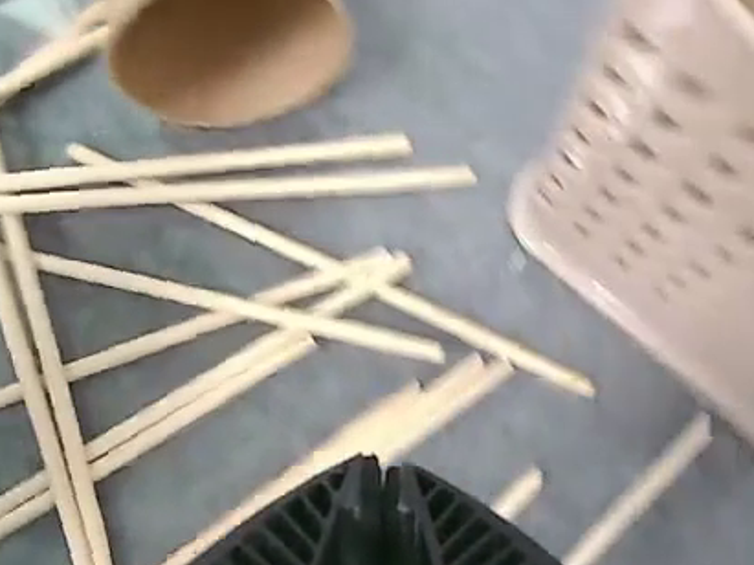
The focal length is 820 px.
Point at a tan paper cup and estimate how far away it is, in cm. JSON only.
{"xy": [233, 32], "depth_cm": 28.5}
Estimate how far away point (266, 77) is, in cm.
28.9
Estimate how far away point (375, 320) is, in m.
0.283
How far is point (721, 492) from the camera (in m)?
0.284
